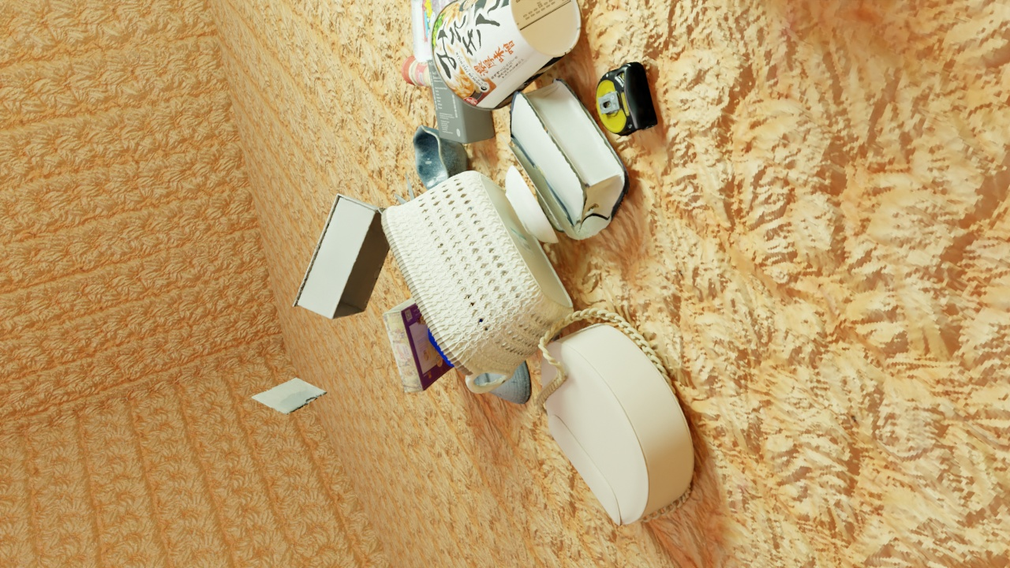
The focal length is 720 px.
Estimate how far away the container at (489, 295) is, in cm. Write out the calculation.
Edges: (422, 193), (513, 375)
True size ≈ 24.3 cm
Apparent size = √((513 - 422)² + (375 - 193)²) = 203 px
Distance = focal length · true size / apparent size = 720 · 24.3 / 203 = 86.2 cm
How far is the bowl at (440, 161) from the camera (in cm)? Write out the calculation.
Edges: (428, 127), (428, 189)
True size ≈ 9.1 cm
Apparent size = 189 - 127 = 62 px
Distance = focal length · true size / apparent size = 720 · 9.1 / 62 = 105.7 cm
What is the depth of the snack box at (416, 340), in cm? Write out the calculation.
Edges: (387, 310), (430, 385)
True size ≈ 15.2 cm
Apparent size = √((430 - 387)² + (385 - 310)²) = 86 px
Distance = focal length · true size / apparent size = 720 · 15.2 / 86 = 127.3 cm
